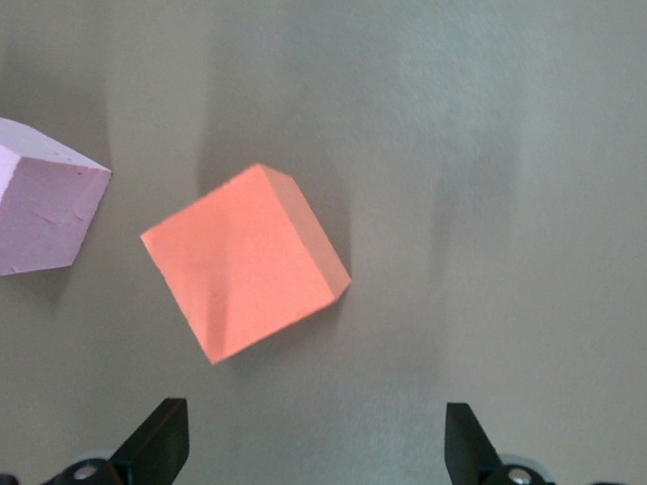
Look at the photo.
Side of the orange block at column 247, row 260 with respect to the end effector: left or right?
Left.
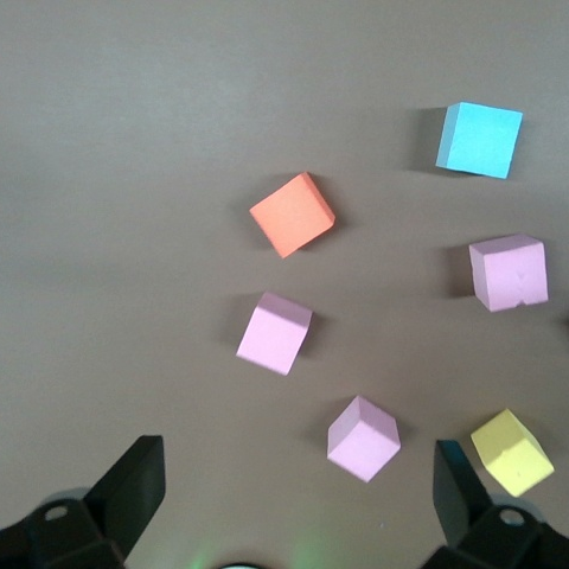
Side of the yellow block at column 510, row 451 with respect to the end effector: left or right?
Right.
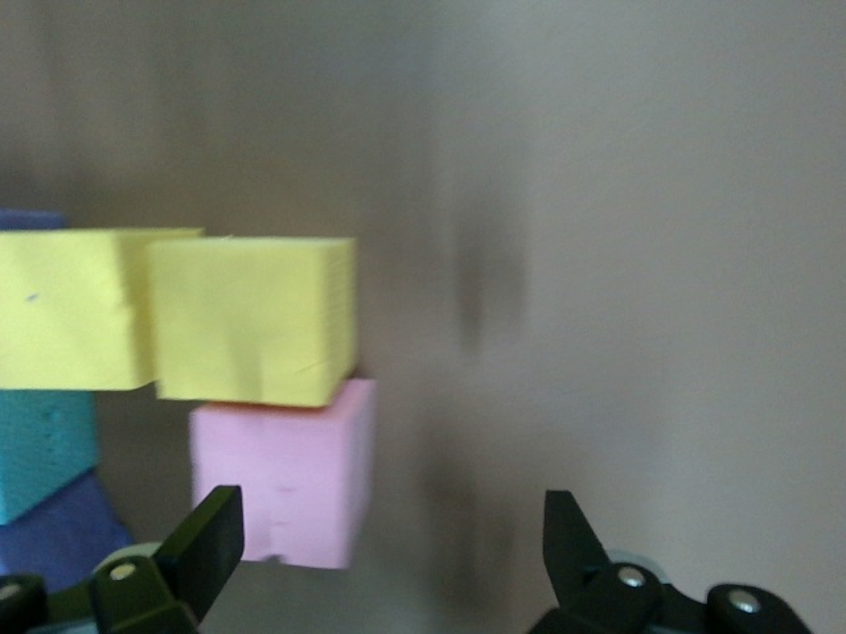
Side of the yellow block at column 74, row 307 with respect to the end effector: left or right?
Left.
